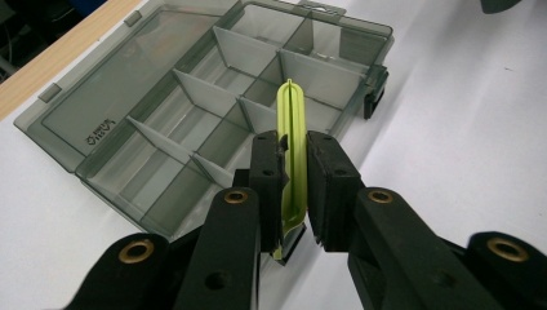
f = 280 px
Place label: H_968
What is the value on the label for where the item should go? H_968
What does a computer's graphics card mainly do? It produces the images that are shown on the screen.
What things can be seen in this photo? A black gripper, a thin yellow-green plastic piece and a see-through grey box with compartments are on or above a white surface.
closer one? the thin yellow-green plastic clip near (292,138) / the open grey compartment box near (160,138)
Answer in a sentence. Of the thin yellow-green plastic clip near (292,138) and the open grey compartment box near (160,138), nearest the camera position is the thin yellow-green plastic clip.
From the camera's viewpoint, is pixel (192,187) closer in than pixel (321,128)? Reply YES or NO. YES
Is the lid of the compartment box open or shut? Open
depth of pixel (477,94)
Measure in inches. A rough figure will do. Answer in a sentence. In this image, the depth of pixel (477,94) is roughly 8 inches.
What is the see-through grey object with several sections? It is a plastic compartment box with a hinged lid.
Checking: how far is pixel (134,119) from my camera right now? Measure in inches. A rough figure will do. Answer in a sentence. Seen from the camera, pixel (134,119) lies at a depth of 8 inches.
